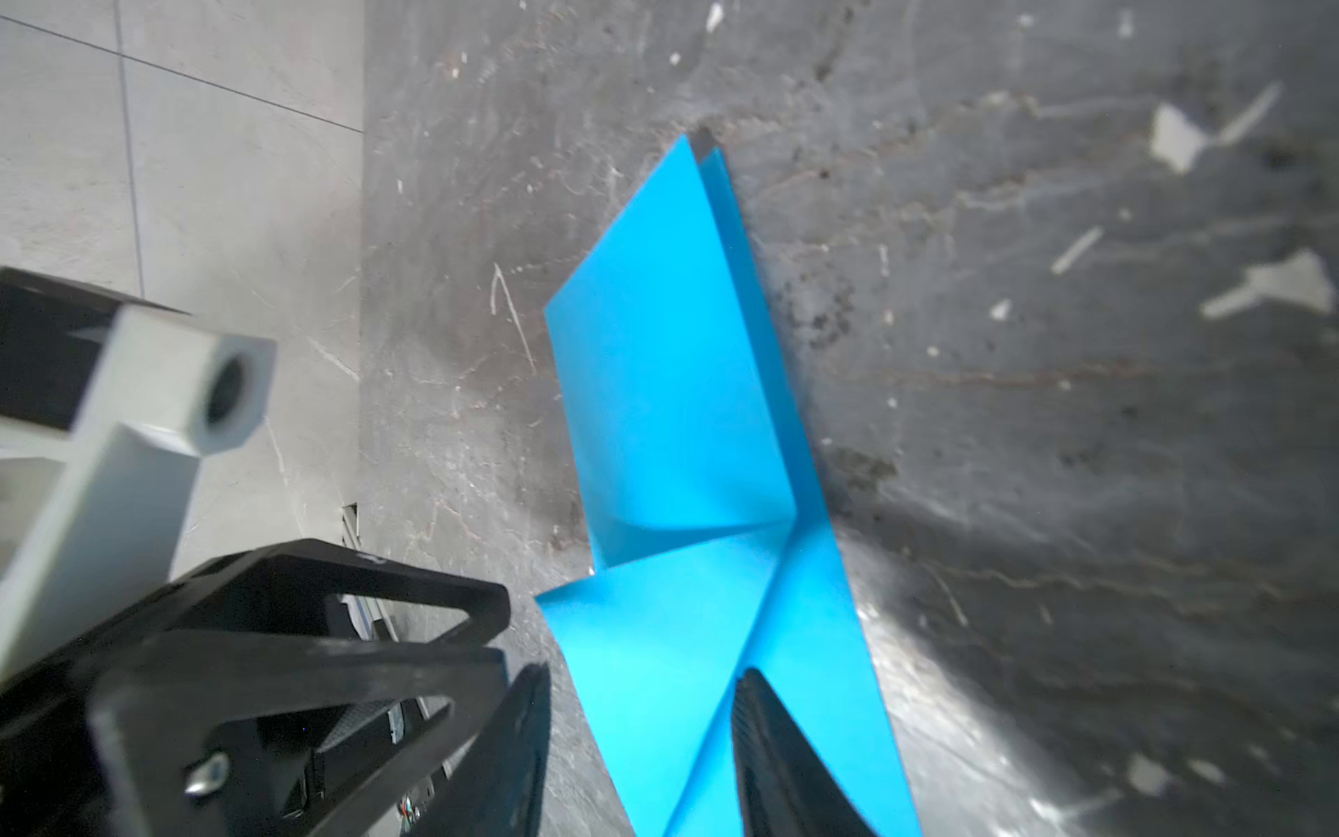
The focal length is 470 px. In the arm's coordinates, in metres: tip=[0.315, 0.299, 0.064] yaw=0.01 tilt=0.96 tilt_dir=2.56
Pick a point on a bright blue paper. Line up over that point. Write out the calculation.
Bright blue paper: pixel (718, 591)
Spot straight below the gripper: (768, 622)
Error right in the image ≈ -0.012 m
Error up in the image ≈ 0.006 m
Image right, in the arm's axes = (cos(yaw), sin(yaw)) = (cos(0.01), sin(0.01)) = (1.000, 0.010)
Image up, in the arm's axes = (-sin(yaw), cos(yaw)) = (-0.010, 1.000)
Move = error right * image right + error up * image up = -0.012 * (1.000, 0.010) + 0.006 * (-0.010, 1.000) = (-0.012, 0.006) m
Goal = tip + move = (0.315, 0.299) + (-0.012, 0.006) = (0.303, 0.305) m
Distance to move = sqrt((-0.012)^2 + 0.006^2) = 0.013 m
Lined up before the move (within 0.02 m)? 0.013 < 0.02, so yes
